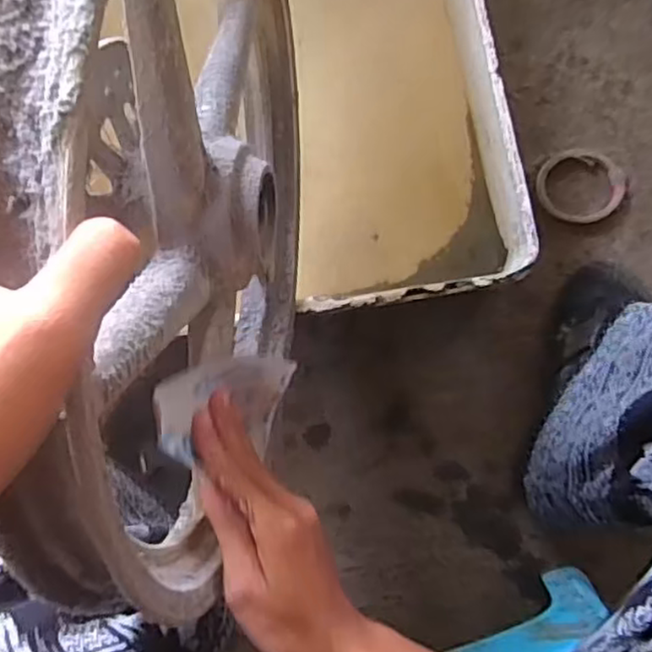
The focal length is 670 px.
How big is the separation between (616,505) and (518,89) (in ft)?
1.486

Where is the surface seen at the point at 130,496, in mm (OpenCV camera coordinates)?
(-180, 149, 628)

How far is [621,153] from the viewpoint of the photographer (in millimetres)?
763

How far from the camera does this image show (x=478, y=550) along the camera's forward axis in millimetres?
758

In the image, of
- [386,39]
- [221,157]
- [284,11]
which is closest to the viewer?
[221,157]

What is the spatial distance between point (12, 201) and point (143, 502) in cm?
47.7

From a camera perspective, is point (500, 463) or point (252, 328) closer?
point (252, 328)

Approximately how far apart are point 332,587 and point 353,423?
353 millimetres

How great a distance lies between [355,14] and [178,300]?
21.57 inches

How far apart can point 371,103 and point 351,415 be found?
1.168 feet

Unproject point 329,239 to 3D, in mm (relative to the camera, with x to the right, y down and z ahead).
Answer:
(2, -100, 742)

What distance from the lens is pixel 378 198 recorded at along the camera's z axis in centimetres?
75.7

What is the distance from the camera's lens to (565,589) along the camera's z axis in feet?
2.321

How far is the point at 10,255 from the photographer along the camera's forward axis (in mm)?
219

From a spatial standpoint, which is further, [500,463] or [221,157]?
[500,463]

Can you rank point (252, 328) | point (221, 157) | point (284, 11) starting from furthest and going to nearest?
point (252, 328) > point (284, 11) > point (221, 157)

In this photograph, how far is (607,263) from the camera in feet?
2.470

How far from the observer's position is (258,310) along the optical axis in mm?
618

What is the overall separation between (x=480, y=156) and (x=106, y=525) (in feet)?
1.920

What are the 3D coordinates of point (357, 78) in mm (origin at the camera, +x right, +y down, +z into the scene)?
(36, -293, 759)

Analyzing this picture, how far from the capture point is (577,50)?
766 millimetres

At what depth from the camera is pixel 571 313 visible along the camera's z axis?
2.371 ft

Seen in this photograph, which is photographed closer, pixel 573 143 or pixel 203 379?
pixel 203 379
